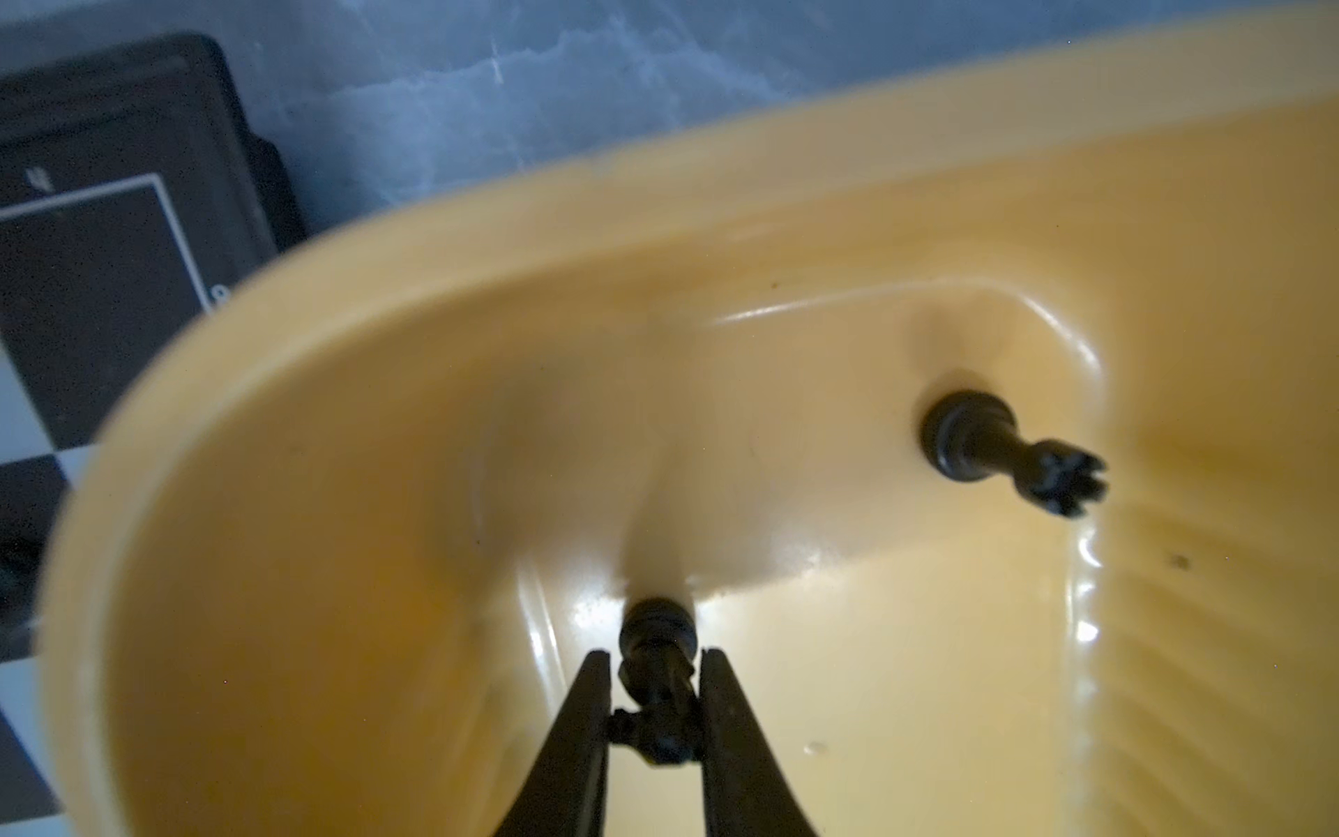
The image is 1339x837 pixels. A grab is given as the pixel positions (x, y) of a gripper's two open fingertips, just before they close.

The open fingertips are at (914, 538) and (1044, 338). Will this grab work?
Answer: Yes

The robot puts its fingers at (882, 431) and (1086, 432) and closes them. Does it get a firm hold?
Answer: Yes

